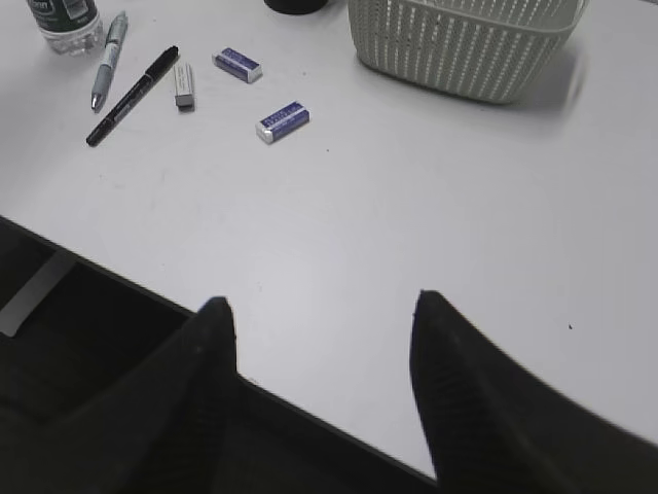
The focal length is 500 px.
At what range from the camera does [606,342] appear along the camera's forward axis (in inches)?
14.14

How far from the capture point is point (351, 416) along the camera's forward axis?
1.081 feet

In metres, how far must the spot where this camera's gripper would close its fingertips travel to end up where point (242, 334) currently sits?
0.25

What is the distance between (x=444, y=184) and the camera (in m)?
0.43

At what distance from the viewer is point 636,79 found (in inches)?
20.05

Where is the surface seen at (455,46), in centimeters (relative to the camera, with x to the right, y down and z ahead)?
(10.8, -15.6, 43.8)

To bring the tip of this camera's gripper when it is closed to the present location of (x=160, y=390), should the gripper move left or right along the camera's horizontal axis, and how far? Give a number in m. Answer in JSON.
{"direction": "left", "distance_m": 0.025}

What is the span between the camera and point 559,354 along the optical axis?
0.35 meters

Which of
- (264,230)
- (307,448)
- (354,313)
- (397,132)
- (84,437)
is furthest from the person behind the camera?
(397,132)

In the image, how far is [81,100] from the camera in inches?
19.03

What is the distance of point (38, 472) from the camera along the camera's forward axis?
0.06 meters

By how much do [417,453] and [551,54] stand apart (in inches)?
13.18

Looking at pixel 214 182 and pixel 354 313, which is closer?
pixel 354 313

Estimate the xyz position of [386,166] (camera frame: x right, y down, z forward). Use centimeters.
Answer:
(4.9, -5.4, 44.5)

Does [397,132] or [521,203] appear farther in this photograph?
[397,132]

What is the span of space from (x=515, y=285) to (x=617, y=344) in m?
0.08

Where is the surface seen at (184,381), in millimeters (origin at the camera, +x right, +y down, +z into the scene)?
(-24, 25, 82)

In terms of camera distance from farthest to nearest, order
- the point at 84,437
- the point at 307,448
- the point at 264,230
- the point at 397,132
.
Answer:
the point at 397,132
the point at 264,230
the point at 307,448
the point at 84,437

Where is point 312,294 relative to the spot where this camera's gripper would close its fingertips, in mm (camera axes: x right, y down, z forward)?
(-13, 25, 255)

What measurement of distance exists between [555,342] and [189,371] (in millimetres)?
334

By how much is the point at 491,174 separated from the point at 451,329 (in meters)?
0.37

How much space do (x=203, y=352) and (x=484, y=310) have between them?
12.31 inches

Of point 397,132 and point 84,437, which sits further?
point 397,132

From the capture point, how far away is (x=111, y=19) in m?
0.55

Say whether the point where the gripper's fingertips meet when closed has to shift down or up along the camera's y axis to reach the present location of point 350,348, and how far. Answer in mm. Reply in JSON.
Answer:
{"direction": "down", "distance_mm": 59}

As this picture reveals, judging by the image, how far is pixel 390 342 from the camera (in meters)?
0.36

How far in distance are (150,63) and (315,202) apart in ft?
0.79
